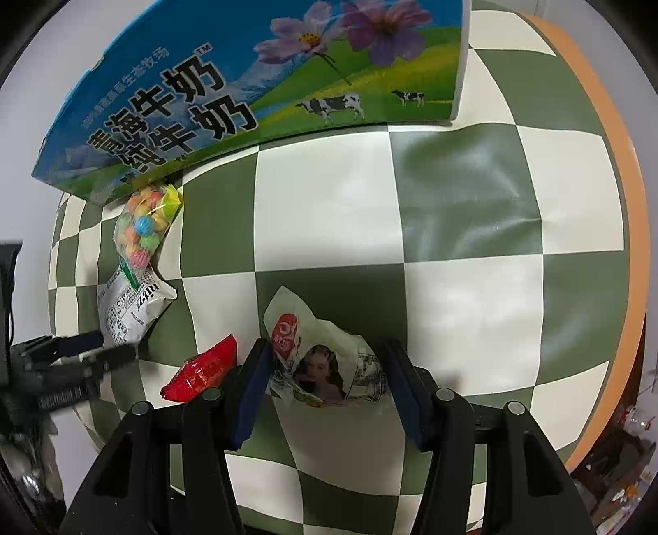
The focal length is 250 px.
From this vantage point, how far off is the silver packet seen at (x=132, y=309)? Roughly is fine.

162 mm

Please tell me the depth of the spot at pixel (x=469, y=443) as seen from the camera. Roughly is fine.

50 mm

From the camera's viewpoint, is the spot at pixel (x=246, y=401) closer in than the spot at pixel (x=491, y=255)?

Yes

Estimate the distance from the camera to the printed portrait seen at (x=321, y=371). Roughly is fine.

105 mm

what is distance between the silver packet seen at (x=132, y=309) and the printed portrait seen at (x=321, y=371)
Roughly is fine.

169 mm

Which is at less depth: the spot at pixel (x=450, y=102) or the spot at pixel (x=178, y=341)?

The spot at pixel (x=450, y=102)

